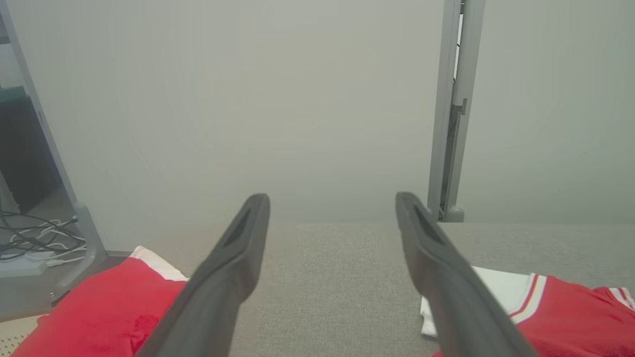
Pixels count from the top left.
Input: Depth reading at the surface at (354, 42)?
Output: It's about 63.7 centimetres away.
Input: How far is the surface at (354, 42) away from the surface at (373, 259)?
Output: 44.7 centimetres or so.
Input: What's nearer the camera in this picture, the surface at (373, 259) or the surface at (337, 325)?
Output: Looks like the surface at (337, 325).
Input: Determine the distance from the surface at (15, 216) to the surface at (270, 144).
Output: About 138.3 centimetres.
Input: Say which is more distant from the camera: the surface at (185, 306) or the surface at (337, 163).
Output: My answer is the surface at (337, 163).
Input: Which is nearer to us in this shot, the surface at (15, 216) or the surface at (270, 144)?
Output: Pretty sure it's the surface at (270, 144).
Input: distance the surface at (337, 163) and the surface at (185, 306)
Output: Straight line: 68.9 centimetres.
